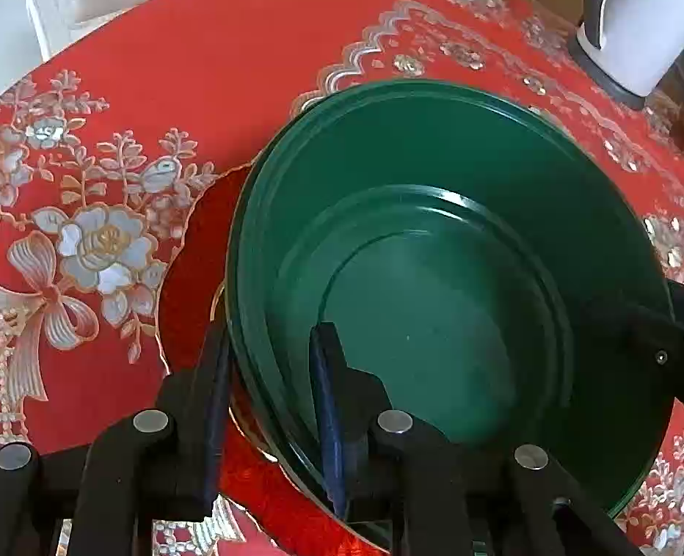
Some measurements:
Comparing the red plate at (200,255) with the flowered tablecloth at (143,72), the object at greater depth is the flowered tablecloth.
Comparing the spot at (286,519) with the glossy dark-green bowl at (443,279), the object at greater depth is the glossy dark-green bowl at (443,279).
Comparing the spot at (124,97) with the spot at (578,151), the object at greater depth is the spot at (124,97).
